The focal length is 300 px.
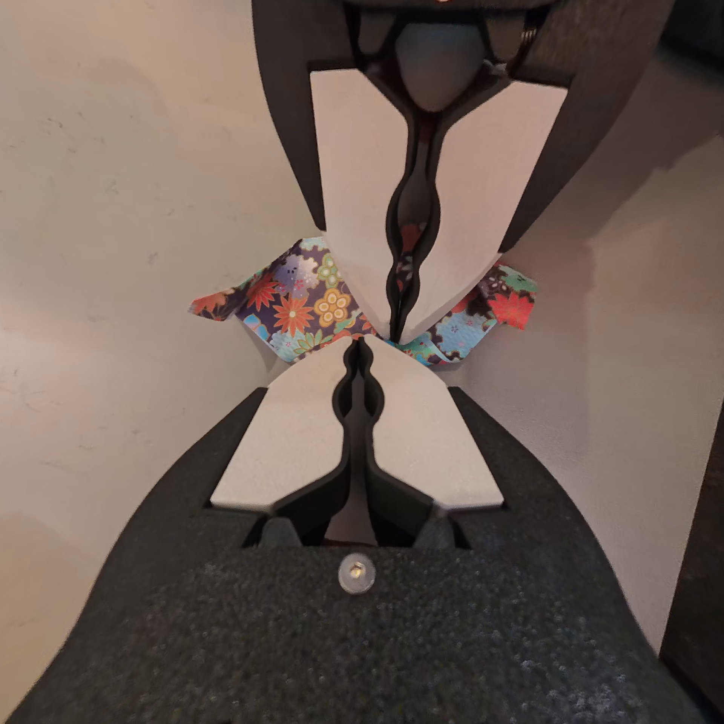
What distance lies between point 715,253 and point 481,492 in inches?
6.38

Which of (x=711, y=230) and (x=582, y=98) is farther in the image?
(x=711, y=230)

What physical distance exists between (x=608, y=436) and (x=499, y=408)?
44mm

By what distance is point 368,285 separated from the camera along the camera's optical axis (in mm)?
115

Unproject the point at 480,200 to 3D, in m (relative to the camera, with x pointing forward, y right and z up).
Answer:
(0.089, 0.035, 0.047)

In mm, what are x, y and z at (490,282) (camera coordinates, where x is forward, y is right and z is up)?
(134, 56, 35)

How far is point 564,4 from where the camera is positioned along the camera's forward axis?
63 mm

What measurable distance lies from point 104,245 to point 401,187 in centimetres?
18.1

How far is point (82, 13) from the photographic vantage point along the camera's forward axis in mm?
205

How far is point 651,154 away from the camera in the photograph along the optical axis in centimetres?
14.1

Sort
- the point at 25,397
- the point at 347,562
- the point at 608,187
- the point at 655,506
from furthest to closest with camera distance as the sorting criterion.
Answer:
the point at 25,397 > the point at 608,187 > the point at 655,506 > the point at 347,562

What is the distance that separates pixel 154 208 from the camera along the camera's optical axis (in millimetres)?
175

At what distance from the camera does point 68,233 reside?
0.180m

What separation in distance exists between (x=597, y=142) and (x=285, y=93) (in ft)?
0.267

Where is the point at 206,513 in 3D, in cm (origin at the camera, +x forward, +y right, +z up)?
(6.1, -3.1, -3.1)

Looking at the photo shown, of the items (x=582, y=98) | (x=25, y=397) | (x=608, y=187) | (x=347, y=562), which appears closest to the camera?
(x=347, y=562)

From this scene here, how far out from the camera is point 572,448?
128 millimetres

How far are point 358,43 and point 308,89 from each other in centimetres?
1.6

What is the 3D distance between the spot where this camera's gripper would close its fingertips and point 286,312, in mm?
42

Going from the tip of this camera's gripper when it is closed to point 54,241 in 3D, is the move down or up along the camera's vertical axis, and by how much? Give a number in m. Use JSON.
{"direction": "up", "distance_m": 0.062}

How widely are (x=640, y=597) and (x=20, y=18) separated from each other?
1.604 ft

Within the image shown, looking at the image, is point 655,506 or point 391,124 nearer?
point 391,124

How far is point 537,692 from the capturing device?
0.038m

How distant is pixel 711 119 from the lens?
0.459ft

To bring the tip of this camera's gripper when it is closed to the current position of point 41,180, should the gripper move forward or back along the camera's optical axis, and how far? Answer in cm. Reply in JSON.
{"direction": "forward", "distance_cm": 4.6}

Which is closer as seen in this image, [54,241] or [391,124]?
[391,124]

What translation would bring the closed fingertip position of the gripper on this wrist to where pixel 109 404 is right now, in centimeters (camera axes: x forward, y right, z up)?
(1.7, -13.2, -3.2)
